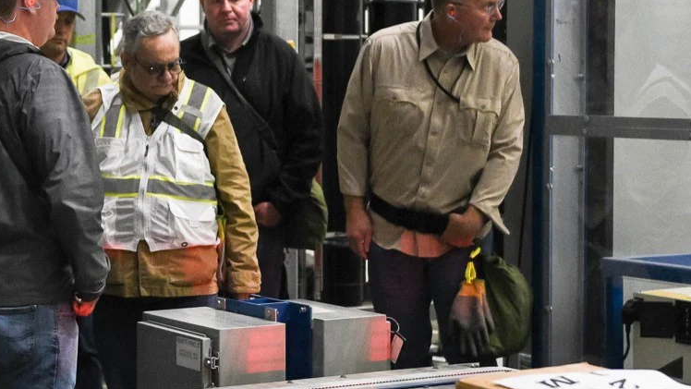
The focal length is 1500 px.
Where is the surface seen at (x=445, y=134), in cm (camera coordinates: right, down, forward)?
(32, -20, 496)

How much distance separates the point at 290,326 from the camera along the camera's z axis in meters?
2.88

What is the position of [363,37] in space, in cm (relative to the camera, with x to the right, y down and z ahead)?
(8, -76, 729)

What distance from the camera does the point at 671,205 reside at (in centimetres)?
486

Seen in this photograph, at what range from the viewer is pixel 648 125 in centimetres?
443

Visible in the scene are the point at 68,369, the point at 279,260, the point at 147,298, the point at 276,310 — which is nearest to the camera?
the point at 276,310

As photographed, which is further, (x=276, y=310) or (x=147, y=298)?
(x=147, y=298)

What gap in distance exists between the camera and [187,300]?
14.7ft

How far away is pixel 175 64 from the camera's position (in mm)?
4519

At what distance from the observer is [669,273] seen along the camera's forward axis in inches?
176

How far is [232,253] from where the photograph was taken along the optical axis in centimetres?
467

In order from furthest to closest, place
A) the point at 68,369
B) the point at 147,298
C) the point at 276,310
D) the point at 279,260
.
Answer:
1. the point at 279,260
2. the point at 147,298
3. the point at 68,369
4. the point at 276,310

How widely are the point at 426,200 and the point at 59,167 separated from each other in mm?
1658

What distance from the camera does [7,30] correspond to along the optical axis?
383cm

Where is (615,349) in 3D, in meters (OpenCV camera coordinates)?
(0.83, 0.48, 4.71)

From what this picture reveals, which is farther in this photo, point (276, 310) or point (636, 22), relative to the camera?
point (636, 22)

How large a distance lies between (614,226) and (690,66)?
54 centimetres

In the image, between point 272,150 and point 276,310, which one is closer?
point 276,310

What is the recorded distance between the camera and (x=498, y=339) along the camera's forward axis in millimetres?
4750

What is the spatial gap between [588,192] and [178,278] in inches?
51.9

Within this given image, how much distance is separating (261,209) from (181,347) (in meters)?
2.46

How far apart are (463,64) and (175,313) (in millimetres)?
2276

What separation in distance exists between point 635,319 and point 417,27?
123 cm
